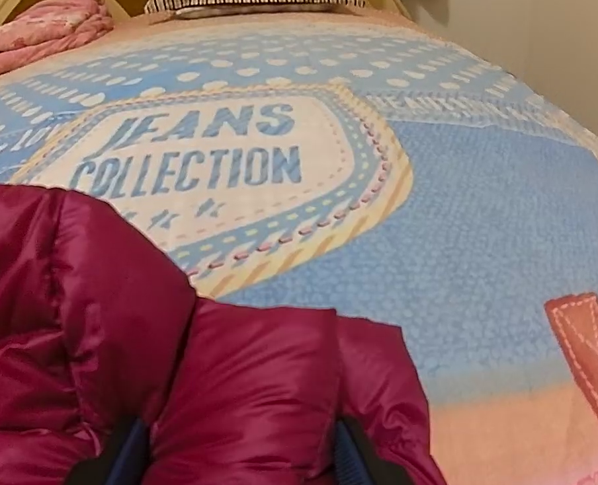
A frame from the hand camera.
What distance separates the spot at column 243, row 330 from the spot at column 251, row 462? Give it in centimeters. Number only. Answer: 4.0
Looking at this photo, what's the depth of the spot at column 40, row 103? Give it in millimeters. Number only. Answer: 477
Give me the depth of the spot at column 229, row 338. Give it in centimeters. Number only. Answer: 11.2
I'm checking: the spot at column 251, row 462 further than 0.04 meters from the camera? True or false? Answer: True
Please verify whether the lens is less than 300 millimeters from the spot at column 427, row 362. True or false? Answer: True
